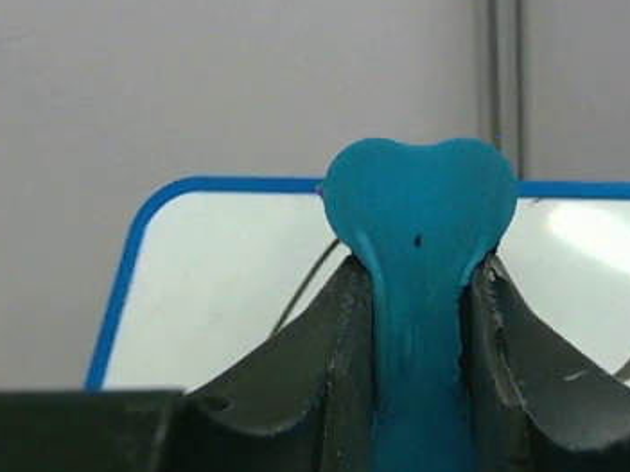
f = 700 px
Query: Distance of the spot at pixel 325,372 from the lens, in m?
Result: Roughly 0.086 meters.
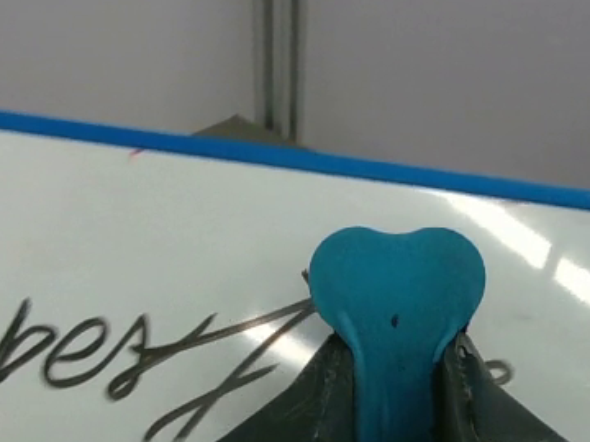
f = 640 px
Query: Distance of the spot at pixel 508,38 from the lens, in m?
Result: Roughly 0.409 meters.
